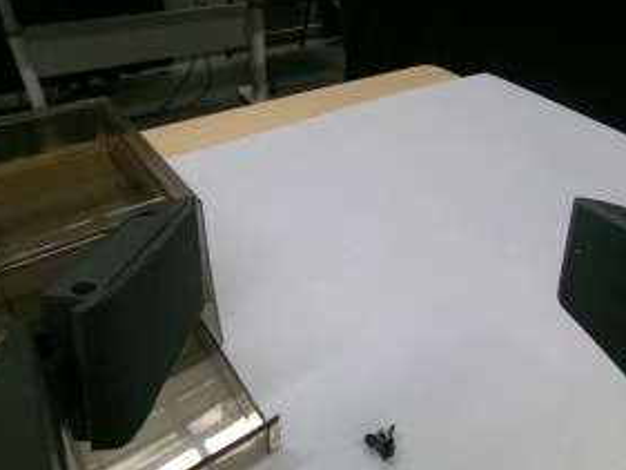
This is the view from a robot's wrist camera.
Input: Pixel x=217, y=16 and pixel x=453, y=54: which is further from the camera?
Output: pixel x=217, y=16
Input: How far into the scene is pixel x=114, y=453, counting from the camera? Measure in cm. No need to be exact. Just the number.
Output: 24
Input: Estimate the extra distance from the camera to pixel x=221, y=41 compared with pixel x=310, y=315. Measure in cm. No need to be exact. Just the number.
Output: 133
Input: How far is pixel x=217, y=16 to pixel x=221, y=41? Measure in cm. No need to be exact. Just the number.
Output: 8
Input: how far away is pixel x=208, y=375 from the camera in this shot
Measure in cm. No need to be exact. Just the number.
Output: 27
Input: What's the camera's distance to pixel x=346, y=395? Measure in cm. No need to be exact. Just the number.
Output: 26
